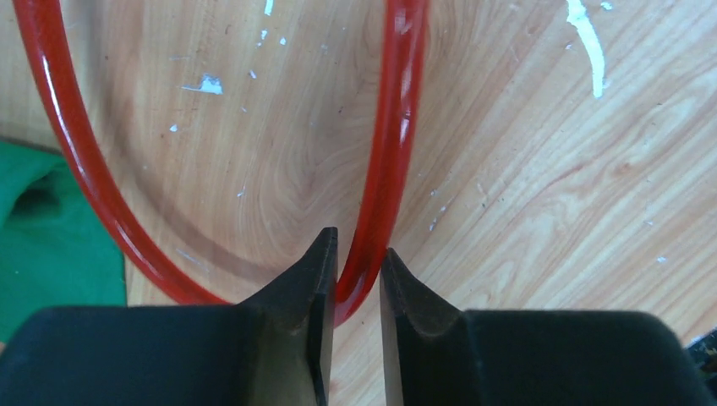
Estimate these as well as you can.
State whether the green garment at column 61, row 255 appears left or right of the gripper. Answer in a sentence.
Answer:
It's left for the green garment.
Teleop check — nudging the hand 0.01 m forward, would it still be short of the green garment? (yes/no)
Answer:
yes
